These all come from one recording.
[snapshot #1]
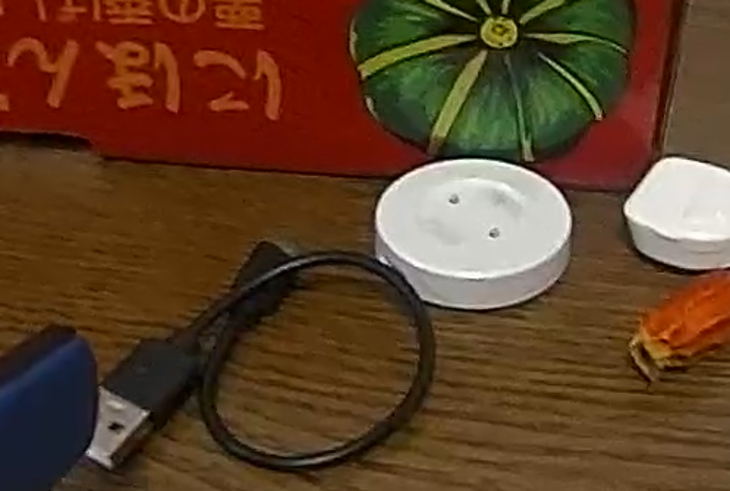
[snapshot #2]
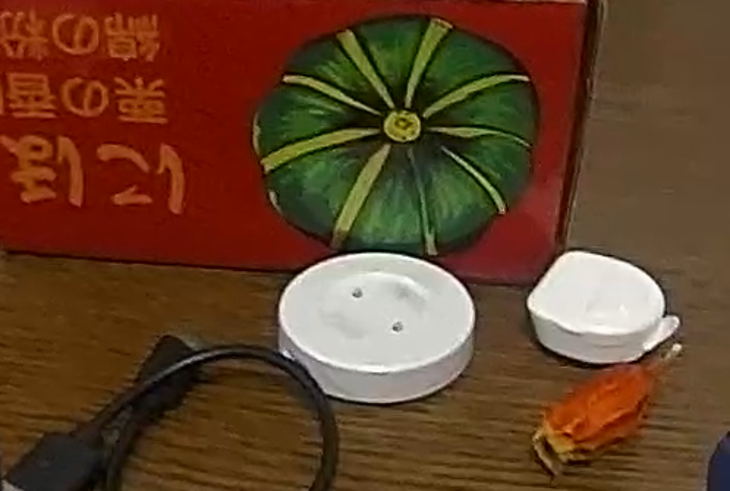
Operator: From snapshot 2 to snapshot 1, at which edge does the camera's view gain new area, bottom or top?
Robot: bottom
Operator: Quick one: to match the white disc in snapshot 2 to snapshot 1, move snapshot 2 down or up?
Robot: up
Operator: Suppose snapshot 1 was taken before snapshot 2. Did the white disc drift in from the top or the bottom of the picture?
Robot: the top
